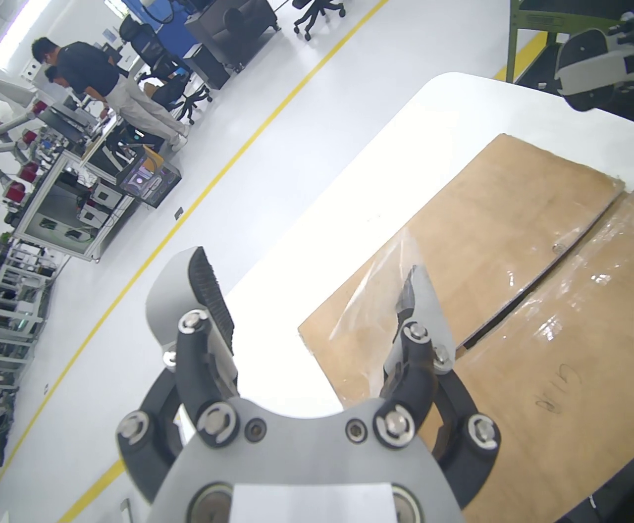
[request] Which one's further back, point <316, 244> or point <188, 186>?
A) point <316, 244>
B) point <188, 186>
[reply] B)
[request] Which one's further back, point <245, 334> or point <485, 312>?
A) point <485, 312>
B) point <245, 334>
[reply] B)
[request] Which one's further back, point <142, 174> or point <511, 258>?
A) point <142, 174>
B) point <511, 258>
[reply] A)
[request] the camera and point <302, 21> more than 1000mm apart?
A) Yes
B) No
[reply] A)
[request] In three-dimensional space, how far apart are point <511, 258> and point <316, 244>?
A) 230mm
B) 359mm
[reply] B)
[request] Estimate how far point <485, 312> lies from point <245, 334> in the physical scene.
A) 141mm
B) 254mm
C) 457mm
D) 79mm
[reply] C)
